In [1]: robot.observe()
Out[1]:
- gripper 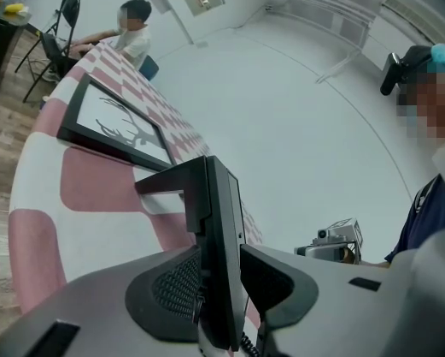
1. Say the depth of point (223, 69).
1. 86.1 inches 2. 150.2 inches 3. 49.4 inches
3. 49.4 inches
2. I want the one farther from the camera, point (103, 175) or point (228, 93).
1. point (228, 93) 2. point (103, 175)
1. point (228, 93)
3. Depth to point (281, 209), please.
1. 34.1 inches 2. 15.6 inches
1. 34.1 inches
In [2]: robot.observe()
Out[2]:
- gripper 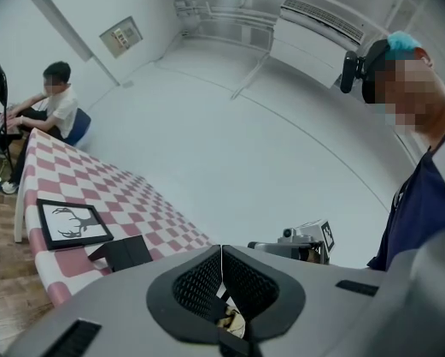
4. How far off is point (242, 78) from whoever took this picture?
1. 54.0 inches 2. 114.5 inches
1. 54.0 inches
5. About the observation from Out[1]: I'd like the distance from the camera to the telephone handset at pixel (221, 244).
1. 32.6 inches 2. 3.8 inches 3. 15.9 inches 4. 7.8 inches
2. 3.8 inches
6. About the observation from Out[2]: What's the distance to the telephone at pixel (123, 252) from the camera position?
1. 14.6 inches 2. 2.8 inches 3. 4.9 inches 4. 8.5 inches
4. 8.5 inches
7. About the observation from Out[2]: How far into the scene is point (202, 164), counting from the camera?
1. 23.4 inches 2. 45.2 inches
2. 45.2 inches
